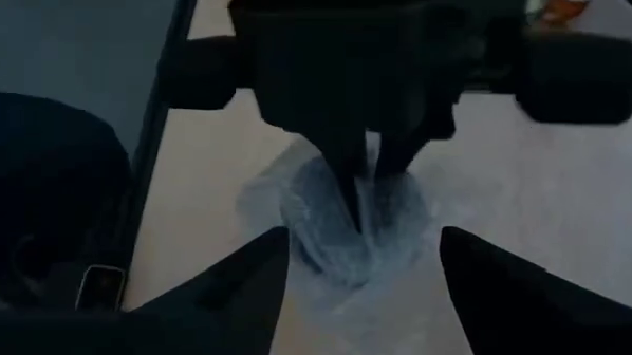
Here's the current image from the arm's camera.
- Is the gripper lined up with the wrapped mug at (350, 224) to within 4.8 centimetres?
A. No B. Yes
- B. Yes
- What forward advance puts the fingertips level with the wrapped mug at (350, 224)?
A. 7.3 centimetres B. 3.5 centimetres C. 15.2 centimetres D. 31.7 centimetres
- A. 7.3 centimetres
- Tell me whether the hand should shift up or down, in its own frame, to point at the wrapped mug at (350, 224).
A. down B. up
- A. down
